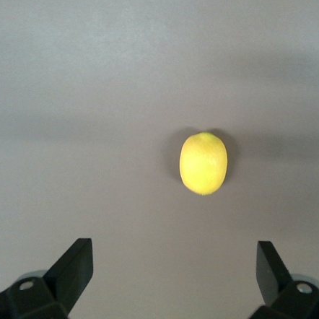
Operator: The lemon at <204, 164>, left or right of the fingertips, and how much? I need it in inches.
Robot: 0.9 in right
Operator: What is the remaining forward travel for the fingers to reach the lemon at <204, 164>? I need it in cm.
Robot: Around 18.1 cm
